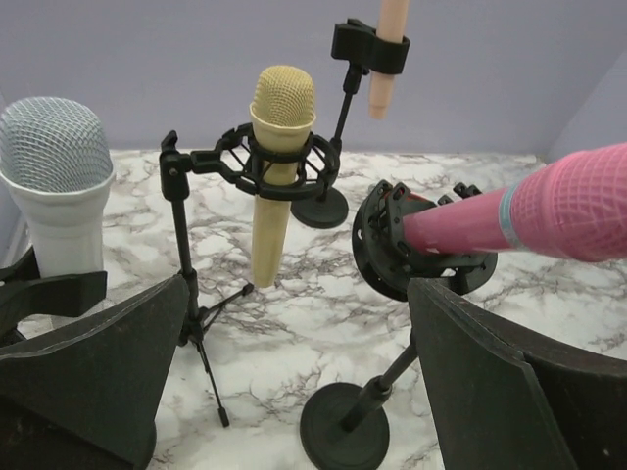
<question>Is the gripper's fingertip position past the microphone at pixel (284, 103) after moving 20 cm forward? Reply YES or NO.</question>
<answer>YES</answer>
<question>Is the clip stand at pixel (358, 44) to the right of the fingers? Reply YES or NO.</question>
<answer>YES</answer>
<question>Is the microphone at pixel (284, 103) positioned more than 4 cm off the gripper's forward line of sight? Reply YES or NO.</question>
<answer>NO</answer>
